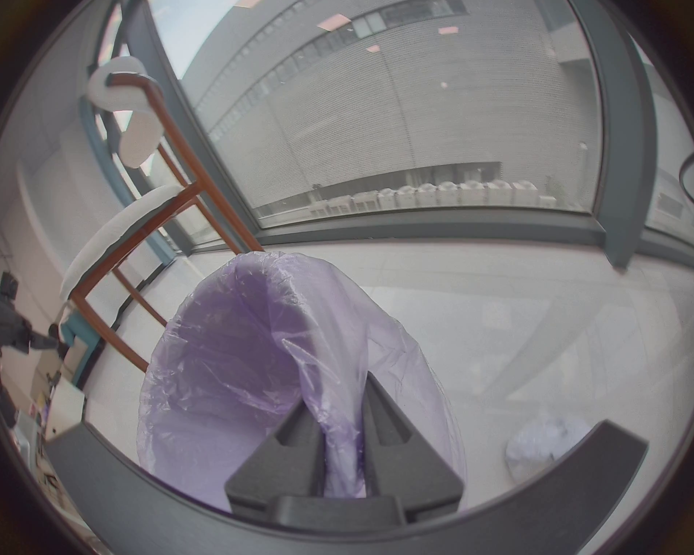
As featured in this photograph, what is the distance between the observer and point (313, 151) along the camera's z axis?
554 millimetres

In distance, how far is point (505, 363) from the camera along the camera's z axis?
23.5cm

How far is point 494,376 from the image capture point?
230 mm

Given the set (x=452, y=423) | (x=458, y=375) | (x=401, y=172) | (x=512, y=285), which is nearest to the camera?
(x=452, y=423)

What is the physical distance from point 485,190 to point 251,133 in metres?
0.820

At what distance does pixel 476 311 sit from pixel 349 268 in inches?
13.85

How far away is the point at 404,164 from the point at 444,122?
0.160m

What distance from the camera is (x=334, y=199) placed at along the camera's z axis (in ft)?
2.168

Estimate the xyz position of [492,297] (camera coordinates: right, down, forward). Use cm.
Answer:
(29.4, 4.0, 32.4)

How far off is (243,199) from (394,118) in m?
0.778

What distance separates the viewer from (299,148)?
1.844 feet

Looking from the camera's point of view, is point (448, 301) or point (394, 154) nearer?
point (448, 301)

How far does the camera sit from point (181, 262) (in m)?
1.557

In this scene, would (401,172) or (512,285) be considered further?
(401,172)

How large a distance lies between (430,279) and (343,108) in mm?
518

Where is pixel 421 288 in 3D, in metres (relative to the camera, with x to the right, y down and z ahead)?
(0.167, 0.026, 0.409)

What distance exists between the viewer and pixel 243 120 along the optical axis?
21.01 inches

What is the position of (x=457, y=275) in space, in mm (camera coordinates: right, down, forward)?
(250, -5, 394)

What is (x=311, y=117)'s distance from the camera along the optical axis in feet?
1.532

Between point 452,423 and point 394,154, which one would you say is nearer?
point 452,423

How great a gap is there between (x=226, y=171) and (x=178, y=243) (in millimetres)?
1427

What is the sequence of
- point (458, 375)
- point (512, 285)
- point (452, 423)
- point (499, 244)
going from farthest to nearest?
point (499, 244)
point (512, 285)
point (458, 375)
point (452, 423)

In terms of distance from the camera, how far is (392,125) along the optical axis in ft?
1.352
